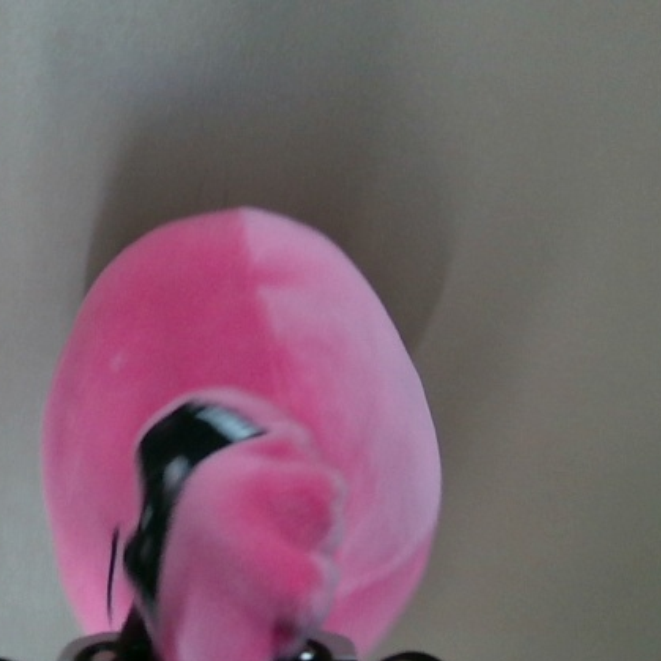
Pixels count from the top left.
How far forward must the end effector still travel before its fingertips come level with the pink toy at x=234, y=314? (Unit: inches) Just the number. 1.4
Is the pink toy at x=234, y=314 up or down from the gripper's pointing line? up
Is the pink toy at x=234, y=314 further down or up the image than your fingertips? up
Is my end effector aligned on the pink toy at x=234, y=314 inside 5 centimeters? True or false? false
